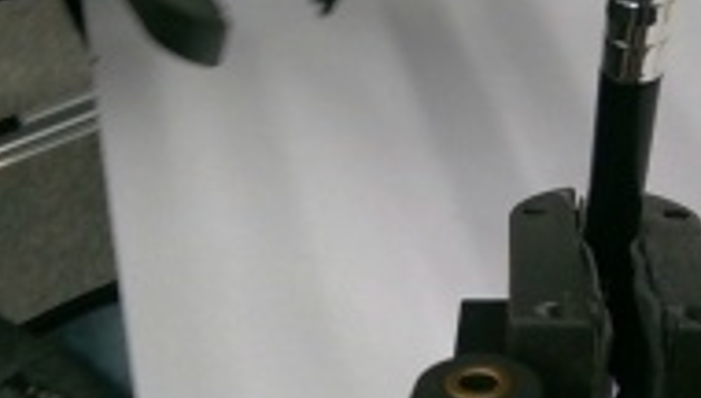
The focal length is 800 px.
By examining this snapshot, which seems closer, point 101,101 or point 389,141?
point 389,141

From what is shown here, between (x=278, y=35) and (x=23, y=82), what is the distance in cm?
122.5

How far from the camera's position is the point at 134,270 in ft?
0.85

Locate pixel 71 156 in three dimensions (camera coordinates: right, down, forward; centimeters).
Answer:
(-39.8, -6.3, 128.6)

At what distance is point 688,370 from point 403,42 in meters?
0.21

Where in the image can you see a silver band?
(640, 31)

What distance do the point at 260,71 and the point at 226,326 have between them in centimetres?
9.5

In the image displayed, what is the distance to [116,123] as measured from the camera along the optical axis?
298mm

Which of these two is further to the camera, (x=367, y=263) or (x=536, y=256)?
(x=367, y=263)

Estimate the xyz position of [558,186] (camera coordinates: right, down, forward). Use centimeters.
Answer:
(6.0, -0.4, 22.4)

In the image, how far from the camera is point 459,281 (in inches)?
8.64

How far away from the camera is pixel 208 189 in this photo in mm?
268

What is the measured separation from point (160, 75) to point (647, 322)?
9.98 inches

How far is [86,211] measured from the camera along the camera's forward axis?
3.999 feet

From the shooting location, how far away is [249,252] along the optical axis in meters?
0.25

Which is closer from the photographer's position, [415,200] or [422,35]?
[415,200]

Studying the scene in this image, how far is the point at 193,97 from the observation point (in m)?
0.29

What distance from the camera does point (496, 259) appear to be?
21.8 centimetres
